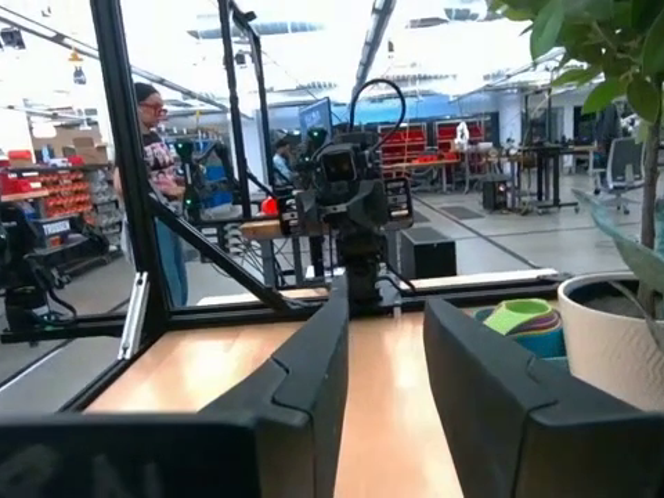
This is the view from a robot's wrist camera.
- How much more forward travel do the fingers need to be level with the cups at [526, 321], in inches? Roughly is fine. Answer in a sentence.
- Measured along the approach axis, the fingertips are short of the cups at [526, 321] by 13 in.
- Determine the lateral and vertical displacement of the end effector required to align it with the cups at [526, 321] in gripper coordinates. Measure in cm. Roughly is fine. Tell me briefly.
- Shift 18 cm to the right and 19 cm down.
